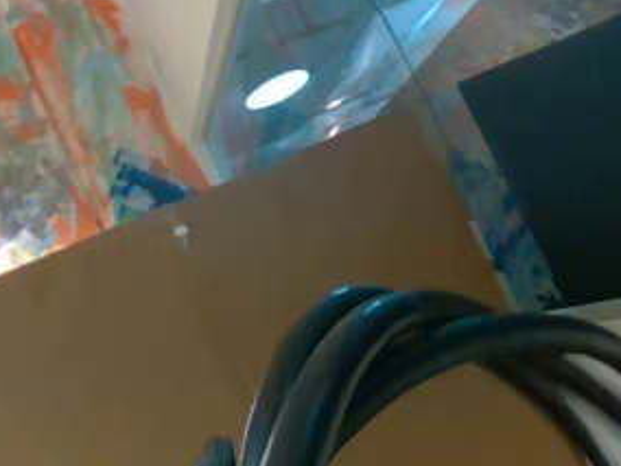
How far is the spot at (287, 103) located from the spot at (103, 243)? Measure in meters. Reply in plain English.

Looks like 0.980 m.

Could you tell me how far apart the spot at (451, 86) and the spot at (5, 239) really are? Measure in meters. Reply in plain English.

My estimate is 1.780 m.

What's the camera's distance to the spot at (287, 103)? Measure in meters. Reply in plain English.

About 1.846 m.

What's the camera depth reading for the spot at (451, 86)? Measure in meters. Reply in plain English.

Its depth is about 1.168 m.

